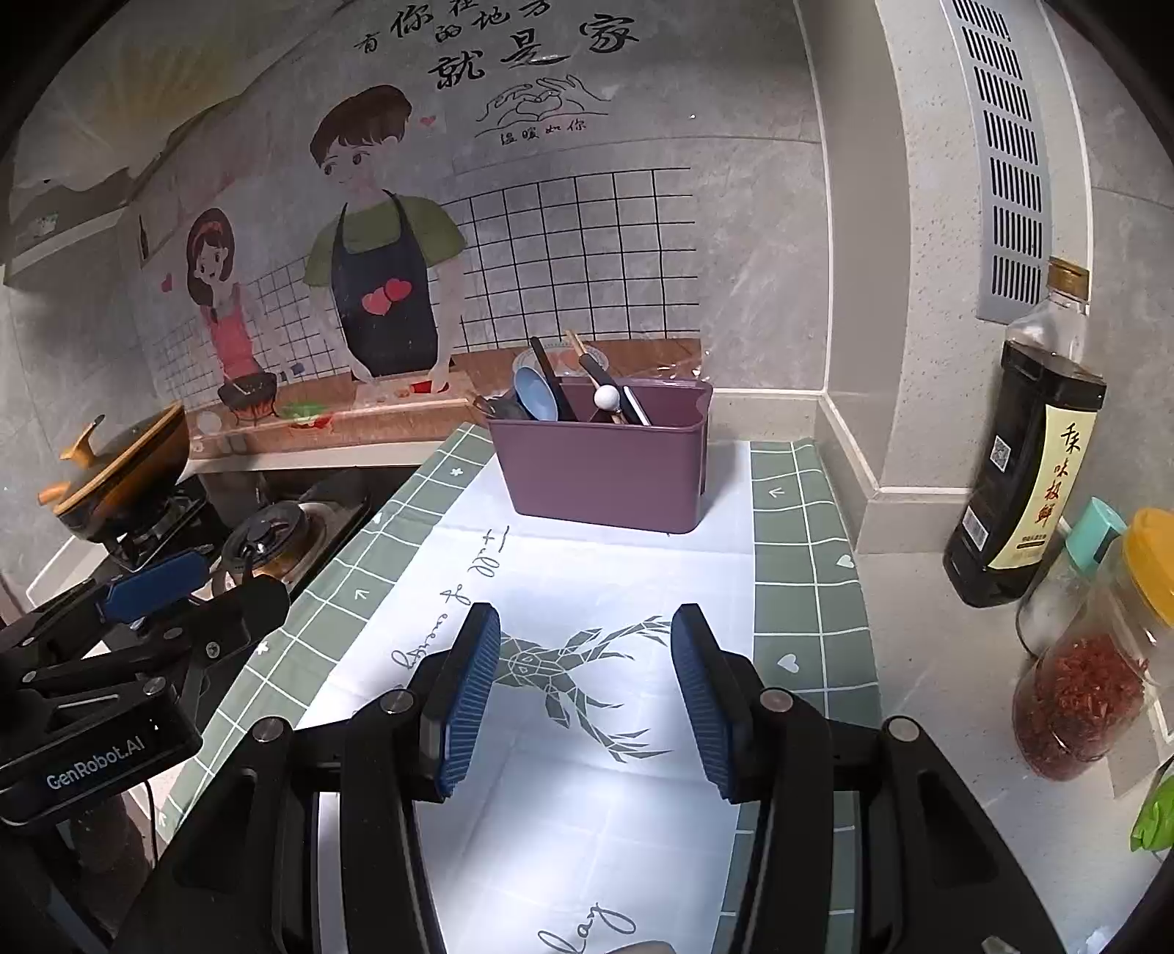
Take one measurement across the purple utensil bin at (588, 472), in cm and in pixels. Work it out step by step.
Actual size ≈ 18.3 cm
Edge pixels: (493, 440), (705, 459)
Size in pixels = √((705 − 493)² + (459 − 440)²) = 213 px
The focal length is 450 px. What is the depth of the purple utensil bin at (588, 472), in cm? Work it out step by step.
Depth = focal length × actual size / size in pixels = 450 × 18.3 / 213 = 38.7 cm
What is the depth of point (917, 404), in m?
0.263
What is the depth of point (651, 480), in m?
0.364
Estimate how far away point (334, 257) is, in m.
0.484
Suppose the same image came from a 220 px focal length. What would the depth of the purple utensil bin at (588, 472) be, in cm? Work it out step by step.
Depth = focal length × actual size / size in pixels = 220 × 18.3 / 213 = 18.9 cm
